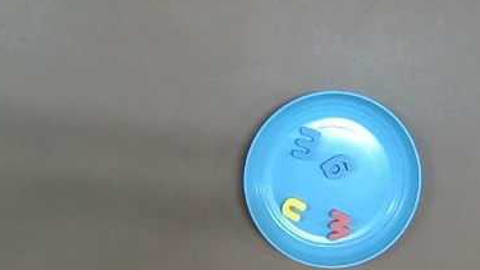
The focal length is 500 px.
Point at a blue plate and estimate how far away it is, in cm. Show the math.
Pixel: (333, 161)
Endpoints: (270, 241), (394, 116)
Apparent size = sqrt((394 - 270)^2 + (241 - 116)^2) = 176 px
Real size: about 19.6 cm
Distance = focal length * real size / apparent size = 500 * 19.6 / 176 = 55.7 cm
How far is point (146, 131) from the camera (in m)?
0.556
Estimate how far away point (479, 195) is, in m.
0.583
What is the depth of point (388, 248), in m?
0.578
